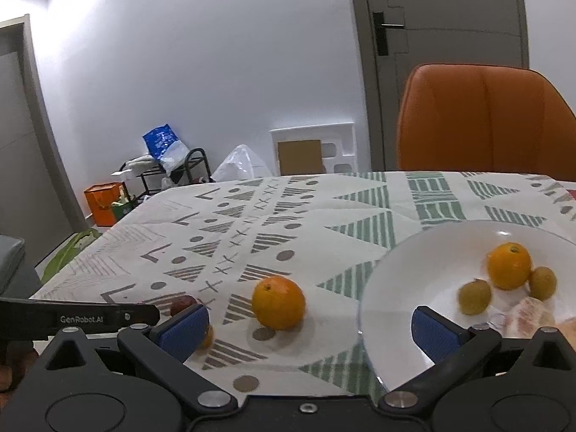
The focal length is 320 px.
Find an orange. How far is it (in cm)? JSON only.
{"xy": [279, 304], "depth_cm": 22.5}
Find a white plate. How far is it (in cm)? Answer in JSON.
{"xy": [423, 272], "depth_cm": 23.6}
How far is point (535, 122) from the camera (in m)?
0.562
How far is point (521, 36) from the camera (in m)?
1.097
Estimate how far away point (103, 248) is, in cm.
40.0
